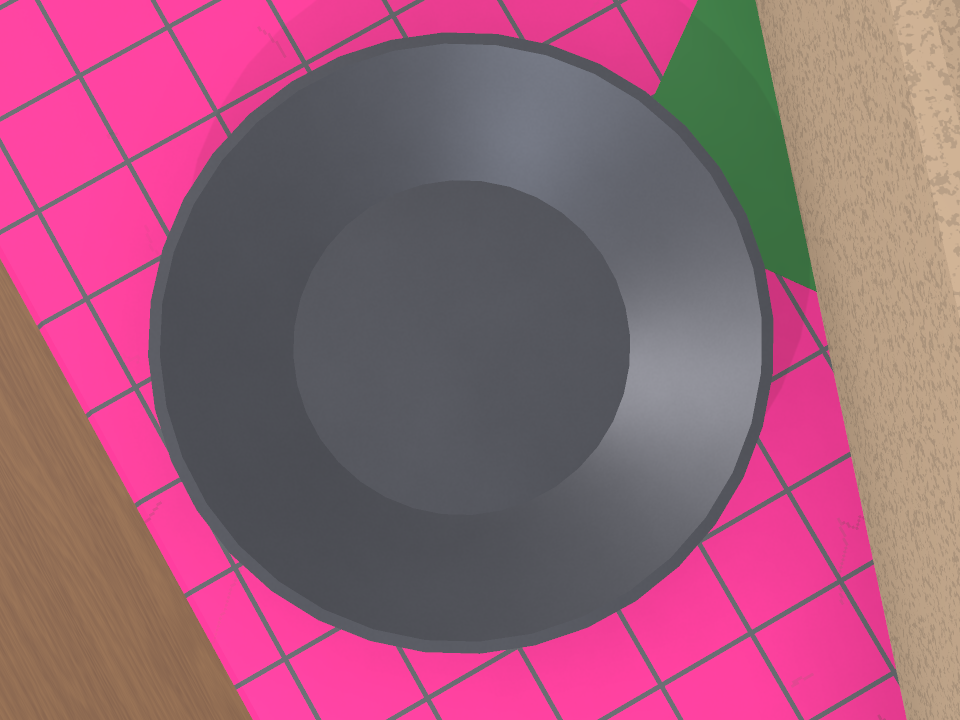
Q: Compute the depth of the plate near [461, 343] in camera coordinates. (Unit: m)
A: Maybe 0.458 meters.
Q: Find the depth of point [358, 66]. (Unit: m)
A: Depth: 0.447 meters.
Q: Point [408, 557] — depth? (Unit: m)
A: About 0.446 meters.
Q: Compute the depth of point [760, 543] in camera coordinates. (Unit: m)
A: It's 0.457 meters away.
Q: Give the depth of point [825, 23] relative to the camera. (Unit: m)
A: 0.403 meters from the camera.
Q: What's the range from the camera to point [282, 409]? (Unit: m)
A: Roughly 0.454 meters.
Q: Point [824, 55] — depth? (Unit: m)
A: Roughly 0.409 meters.
